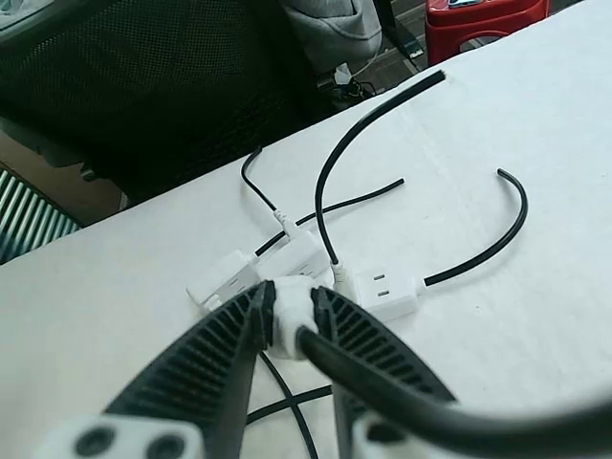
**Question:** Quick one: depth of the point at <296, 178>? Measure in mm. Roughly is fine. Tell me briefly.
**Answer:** The scene depth at the point at <296, 178> is 384 mm.

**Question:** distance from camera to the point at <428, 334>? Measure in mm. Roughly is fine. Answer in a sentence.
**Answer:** The estimated depth of the point at <428, 334> from the camera is 259 mm.

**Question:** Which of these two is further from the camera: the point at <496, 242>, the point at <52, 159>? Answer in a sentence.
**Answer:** Between the point at <496, 242> and the point at <52, 159>, the more distant from the lens is the point at <52, 159>.

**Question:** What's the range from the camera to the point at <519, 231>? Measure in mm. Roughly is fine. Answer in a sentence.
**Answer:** The point at <519, 231> lies at roughly 276 mm from the camera.

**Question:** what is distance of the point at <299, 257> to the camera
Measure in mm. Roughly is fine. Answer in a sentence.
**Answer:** As far as I can tell, the point at <299, 257> is 291 mm from the camera.

